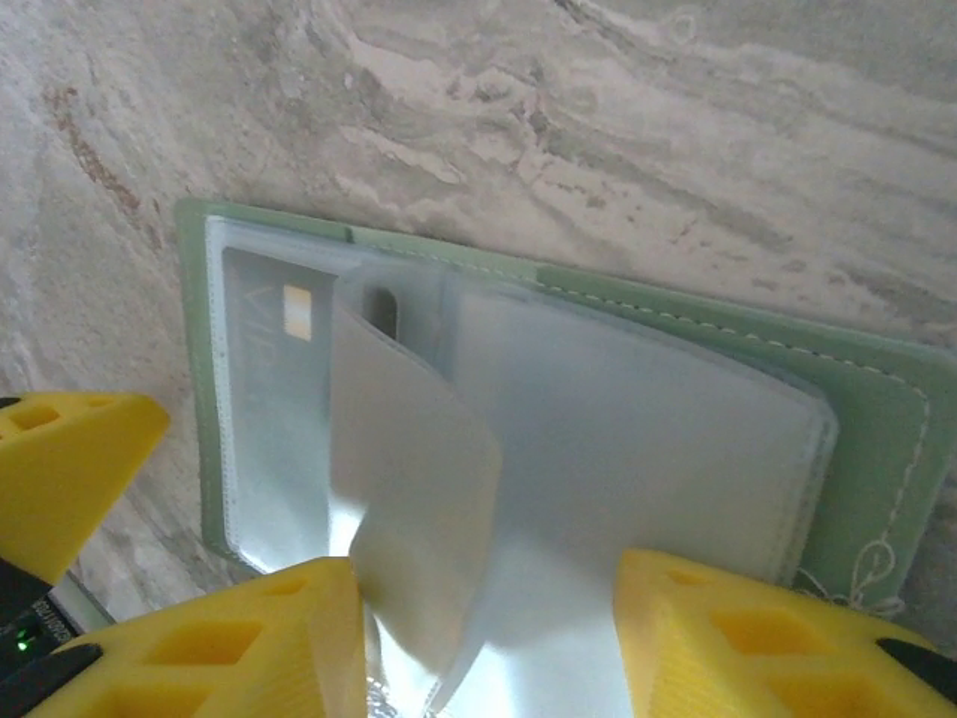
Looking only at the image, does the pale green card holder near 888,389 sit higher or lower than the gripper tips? higher
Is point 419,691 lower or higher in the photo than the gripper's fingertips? lower
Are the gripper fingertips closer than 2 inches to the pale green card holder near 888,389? no
